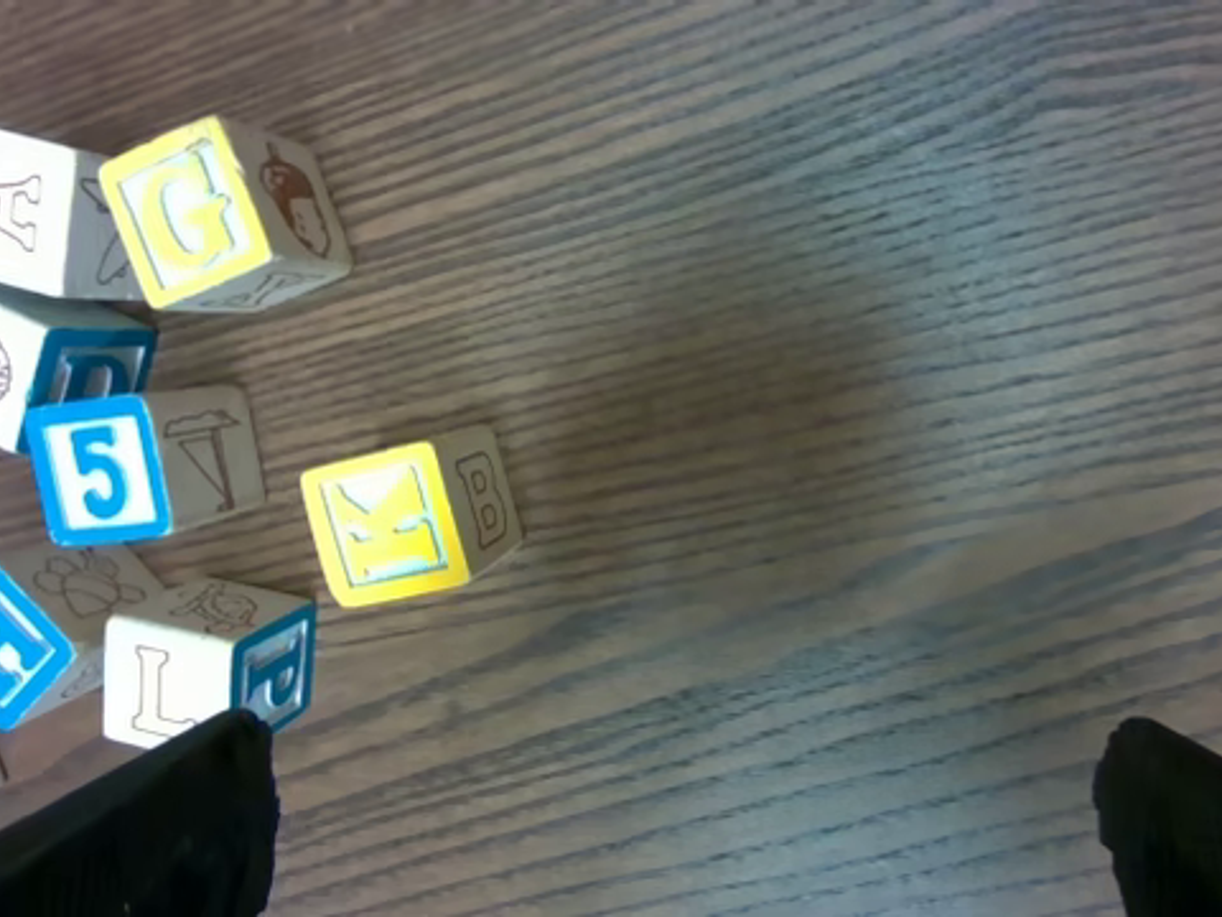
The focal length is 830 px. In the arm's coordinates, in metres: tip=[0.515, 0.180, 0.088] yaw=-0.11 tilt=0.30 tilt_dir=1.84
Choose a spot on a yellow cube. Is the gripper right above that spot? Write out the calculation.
Yellow cube: pixel (217, 192)
Spot straight below the gripper: (754, 553)
Gap right in the image ~ -0.102 m
Gap up in the image ~ 0.075 m
Image right, in the arm's axes = (cos(yaw), sin(yaw)) = (cos(-0.11), sin(-0.11)) = (0.994, -0.110)
Image up, in the arm's axes = (-sin(yaw), cos(yaw)) = (0.110, 0.994)
Move = gap right * image right + gap up * image up = -0.102 * (0.994, -0.110) + 0.075 * (0.110, 0.994) = (-0.093, 0.086) m
Goal = tip + move = (0.515, 0.180) + (-0.093, 0.086) = (0.422, 0.266) m
Distance to move = sqrt((-0.093)**2 + 0.086**2) = 0.127 m
Lined up (within 0.02 m)? 0.127 >= 0.02, so no
